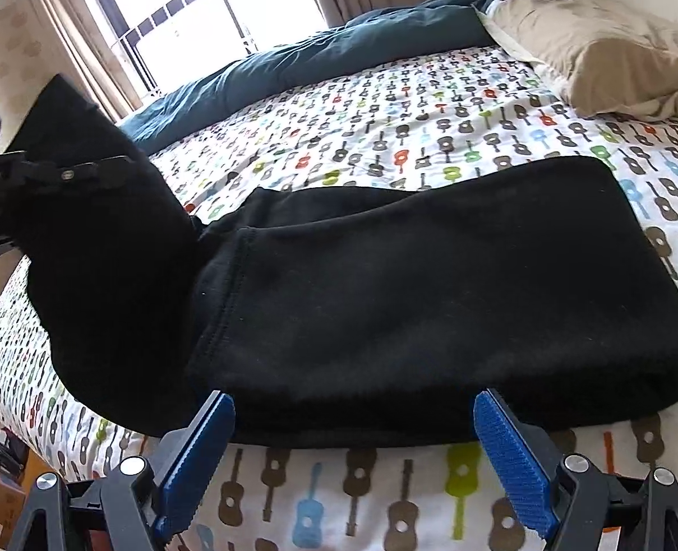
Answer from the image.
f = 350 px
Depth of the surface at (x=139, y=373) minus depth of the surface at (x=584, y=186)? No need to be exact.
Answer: 3 cm
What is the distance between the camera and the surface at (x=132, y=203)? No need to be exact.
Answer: 18 cm
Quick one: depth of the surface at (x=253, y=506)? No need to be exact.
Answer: 15 cm
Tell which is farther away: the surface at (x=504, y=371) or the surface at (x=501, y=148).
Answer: the surface at (x=501, y=148)
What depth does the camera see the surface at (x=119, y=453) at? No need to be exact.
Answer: 21 cm
